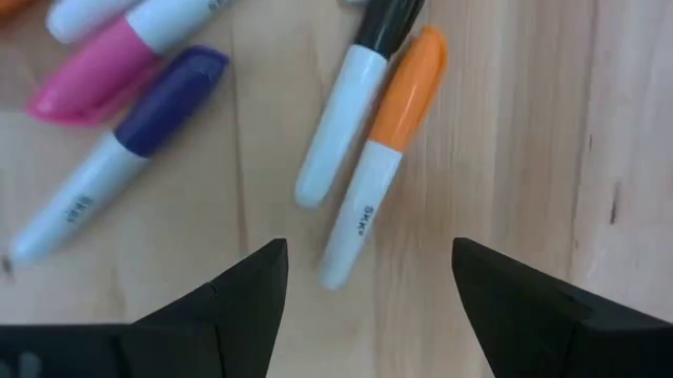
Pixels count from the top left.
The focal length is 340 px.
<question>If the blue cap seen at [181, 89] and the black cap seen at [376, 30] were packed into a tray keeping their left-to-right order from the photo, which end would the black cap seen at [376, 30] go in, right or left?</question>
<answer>right</answer>
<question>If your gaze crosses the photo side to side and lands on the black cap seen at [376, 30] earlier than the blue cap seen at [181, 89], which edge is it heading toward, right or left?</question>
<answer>left</answer>
